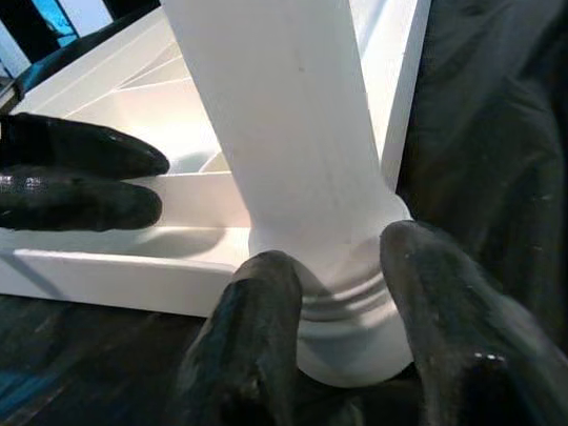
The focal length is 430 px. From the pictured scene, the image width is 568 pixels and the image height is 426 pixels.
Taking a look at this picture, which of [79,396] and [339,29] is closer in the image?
[339,29]

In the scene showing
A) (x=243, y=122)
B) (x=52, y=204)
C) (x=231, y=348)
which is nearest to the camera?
(x=231, y=348)

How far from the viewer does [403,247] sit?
3.21 inches

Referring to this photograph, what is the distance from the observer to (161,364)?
0.156m

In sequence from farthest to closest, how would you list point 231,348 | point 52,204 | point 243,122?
point 52,204, point 243,122, point 231,348

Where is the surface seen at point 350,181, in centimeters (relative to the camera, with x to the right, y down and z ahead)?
(1.5, -0.7, 9.5)

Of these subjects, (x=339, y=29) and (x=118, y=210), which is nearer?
(x=339, y=29)

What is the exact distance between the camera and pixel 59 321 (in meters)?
0.195

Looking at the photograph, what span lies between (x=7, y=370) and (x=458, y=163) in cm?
20.8

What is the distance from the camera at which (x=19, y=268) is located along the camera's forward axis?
19.1cm

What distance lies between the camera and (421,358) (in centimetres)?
6.7

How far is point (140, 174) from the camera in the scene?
203 mm

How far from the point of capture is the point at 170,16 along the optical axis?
0.080 metres

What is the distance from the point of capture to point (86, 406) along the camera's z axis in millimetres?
154

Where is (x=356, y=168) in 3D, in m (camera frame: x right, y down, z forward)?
(0.016, -0.010, 0.095)

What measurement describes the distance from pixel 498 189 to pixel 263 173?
0.106 meters

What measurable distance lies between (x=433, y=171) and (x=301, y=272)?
0.337ft

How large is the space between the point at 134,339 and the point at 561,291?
15.0cm

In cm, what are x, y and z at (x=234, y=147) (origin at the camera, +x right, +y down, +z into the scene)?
(-1.1, -1.4, 9.5)

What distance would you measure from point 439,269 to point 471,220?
0.298 feet

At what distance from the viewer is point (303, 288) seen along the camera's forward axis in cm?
10.4

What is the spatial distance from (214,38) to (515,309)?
0.069 m
